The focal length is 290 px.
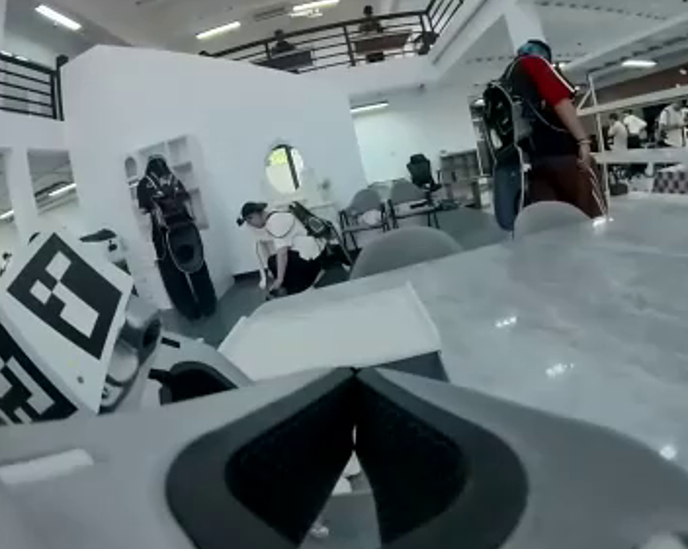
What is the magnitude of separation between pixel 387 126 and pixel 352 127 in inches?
63.30

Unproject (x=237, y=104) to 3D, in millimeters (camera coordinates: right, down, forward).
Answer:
(-1218, -1852, 2842)

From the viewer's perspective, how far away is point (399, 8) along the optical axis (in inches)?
156.05

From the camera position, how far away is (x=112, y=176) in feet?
9.52

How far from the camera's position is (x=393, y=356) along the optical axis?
277mm

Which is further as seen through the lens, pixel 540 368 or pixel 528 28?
pixel 528 28

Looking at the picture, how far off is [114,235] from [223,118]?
189.3 cm

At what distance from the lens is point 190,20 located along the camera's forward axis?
4.38m

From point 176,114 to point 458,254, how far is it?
350.1 cm

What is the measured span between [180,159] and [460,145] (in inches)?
163.11

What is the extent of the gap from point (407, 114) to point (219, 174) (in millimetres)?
3067

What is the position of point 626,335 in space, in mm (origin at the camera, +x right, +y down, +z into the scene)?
(327, 85, 264)

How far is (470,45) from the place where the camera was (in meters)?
2.77

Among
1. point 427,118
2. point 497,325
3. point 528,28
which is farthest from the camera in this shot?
point 427,118

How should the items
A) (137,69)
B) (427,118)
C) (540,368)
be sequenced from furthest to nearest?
(427,118), (137,69), (540,368)

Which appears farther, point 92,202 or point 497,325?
point 92,202

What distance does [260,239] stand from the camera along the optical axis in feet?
9.96

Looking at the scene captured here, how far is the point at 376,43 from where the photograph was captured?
376.1 centimetres

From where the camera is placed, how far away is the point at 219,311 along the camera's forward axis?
2.81 meters

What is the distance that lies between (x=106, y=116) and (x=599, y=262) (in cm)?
445.2

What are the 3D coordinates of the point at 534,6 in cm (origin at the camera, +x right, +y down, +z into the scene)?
(186.4, -254.5, 180.7)

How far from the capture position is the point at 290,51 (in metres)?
3.85
